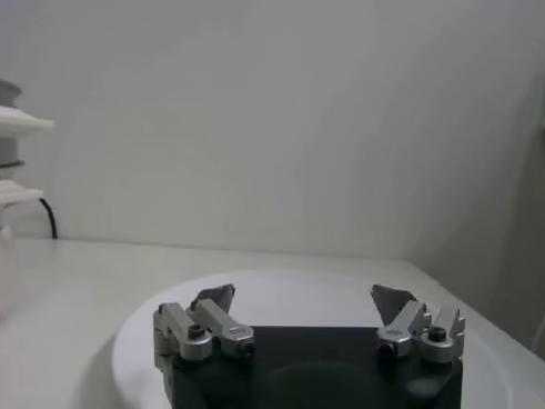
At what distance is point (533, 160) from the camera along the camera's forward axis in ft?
2.16

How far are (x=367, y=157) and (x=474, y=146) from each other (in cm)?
20.2

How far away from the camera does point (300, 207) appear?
0.66 metres

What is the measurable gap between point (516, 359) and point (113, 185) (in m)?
0.62

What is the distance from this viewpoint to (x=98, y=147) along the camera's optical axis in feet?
2.04

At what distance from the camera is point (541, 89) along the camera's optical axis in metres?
0.64

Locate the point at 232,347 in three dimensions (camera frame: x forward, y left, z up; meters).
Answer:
(0.141, 0.015, -0.055)

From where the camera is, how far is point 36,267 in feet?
1.66

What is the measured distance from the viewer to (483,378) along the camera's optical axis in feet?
0.91

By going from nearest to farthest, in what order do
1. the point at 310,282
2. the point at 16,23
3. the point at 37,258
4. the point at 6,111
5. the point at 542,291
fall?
the point at 6,111
the point at 310,282
the point at 37,258
the point at 16,23
the point at 542,291

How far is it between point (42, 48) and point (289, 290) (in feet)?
1.81

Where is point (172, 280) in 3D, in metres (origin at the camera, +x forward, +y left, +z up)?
(0.499, 0.135, -0.103)

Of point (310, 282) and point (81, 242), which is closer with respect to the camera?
point (310, 282)

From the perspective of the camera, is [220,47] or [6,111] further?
[220,47]

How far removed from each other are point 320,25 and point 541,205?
1.757 ft

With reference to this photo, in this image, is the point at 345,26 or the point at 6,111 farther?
the point at 345,26

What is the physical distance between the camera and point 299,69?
614mm

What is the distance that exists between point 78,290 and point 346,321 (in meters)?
0.32

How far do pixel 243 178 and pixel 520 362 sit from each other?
1.520 feet

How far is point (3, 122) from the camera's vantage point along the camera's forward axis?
280 millimetres

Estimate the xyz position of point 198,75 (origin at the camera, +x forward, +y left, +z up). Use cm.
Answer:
(60.9, 12.3, 21.5)

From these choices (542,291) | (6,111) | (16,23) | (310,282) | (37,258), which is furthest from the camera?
(542,291)

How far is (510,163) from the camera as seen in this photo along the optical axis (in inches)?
25.93
